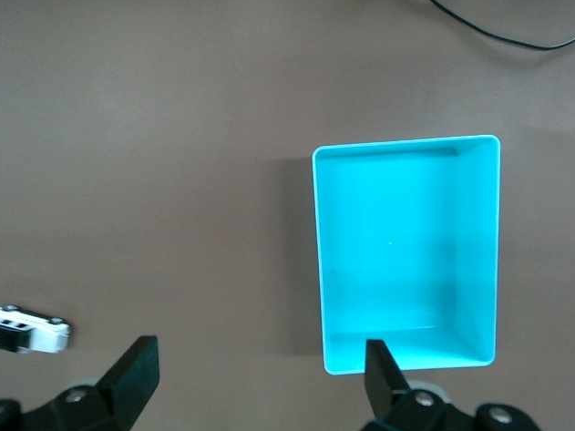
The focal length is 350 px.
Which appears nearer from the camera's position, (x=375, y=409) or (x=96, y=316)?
(x=375, y=409)

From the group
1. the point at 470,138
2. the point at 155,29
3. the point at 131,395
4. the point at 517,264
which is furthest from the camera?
the point at 517,264

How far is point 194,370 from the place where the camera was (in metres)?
0.616

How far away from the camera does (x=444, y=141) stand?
454 mm

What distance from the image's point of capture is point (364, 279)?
1.922ft

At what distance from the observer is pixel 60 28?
1.759ft

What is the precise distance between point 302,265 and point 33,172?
0.466 m

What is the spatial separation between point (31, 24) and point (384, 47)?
53.9cm

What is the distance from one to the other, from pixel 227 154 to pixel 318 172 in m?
0.147

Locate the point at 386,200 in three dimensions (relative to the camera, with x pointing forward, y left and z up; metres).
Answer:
(0.565, -0.159, 0.025)

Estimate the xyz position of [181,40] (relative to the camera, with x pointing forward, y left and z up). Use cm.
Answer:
(53.6, 16.1, 26.7)

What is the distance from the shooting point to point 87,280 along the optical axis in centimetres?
59.6

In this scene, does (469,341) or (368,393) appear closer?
(368,393)

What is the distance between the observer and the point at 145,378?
13.6 centimetres

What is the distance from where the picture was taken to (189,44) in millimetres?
537

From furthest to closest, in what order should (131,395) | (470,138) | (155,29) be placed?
(155,29) > (470,138) > (131,395)

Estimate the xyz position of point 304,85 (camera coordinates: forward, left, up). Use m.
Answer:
(0.543, -0.027, 0.201)

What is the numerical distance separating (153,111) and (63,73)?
0.496 ft

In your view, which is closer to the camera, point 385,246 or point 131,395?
point 131,395

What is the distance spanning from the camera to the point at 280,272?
58.7cm

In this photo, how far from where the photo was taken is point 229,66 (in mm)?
541

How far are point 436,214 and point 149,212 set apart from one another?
0.465 m

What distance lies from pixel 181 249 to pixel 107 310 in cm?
17.3
